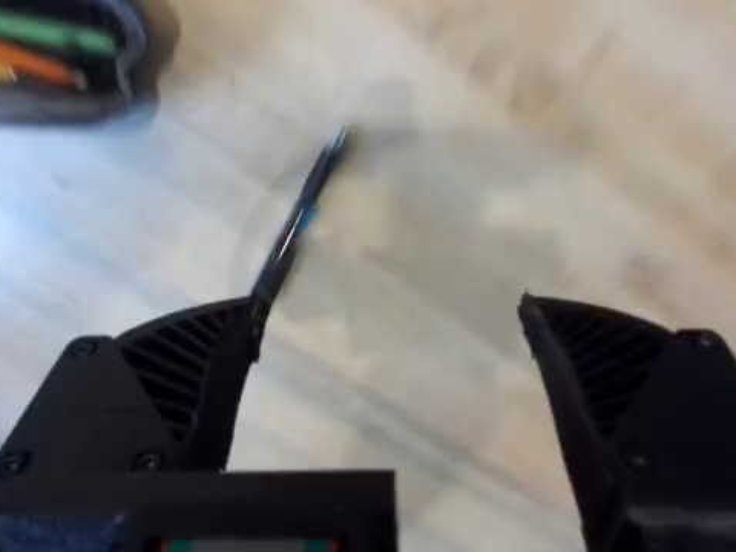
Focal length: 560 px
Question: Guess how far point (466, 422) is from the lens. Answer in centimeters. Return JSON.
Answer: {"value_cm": 43.1}

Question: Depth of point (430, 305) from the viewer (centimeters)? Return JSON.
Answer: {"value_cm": 40.6}

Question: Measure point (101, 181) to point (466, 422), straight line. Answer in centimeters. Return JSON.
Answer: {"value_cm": 31.0}

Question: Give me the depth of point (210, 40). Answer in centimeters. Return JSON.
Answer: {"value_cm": 35.5}

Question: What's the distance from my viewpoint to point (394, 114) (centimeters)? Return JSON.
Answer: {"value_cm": 37.6}

